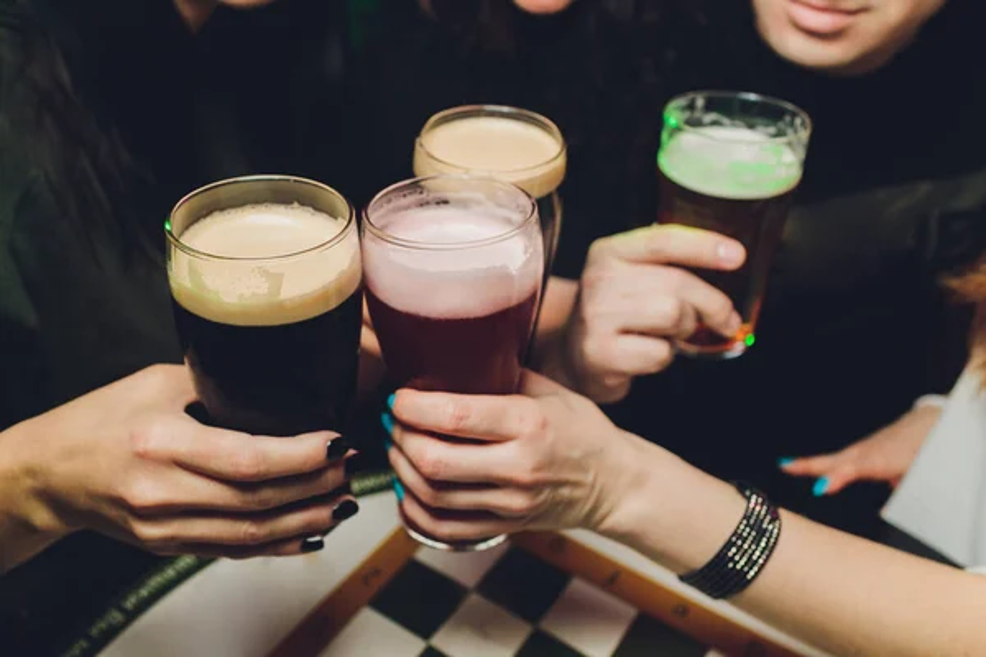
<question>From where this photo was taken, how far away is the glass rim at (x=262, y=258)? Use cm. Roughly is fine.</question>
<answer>49 cm</answer>
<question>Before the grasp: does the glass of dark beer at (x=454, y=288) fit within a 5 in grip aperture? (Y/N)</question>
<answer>Y</answer>
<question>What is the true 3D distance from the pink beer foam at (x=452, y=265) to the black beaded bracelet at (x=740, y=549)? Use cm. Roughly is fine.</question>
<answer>21 cm</answer>
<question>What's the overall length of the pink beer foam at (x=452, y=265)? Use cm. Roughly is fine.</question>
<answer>8 cm</answer>
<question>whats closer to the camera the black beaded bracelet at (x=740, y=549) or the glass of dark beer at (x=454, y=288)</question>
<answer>the glass of dark beer</answer>
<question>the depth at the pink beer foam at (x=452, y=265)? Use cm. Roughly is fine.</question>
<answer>52 cm</answer>
